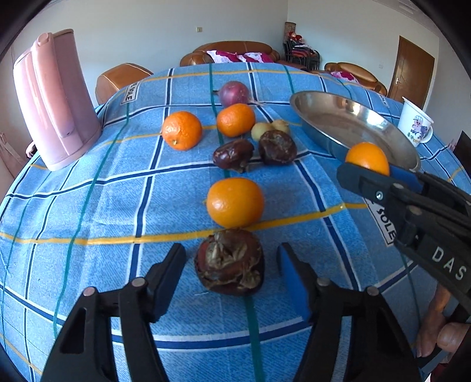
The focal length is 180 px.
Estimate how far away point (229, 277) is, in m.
0.091
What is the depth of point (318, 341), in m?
0.041
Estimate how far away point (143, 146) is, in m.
0.206
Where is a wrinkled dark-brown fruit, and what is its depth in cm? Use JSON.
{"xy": [230, 262], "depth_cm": 9.5}
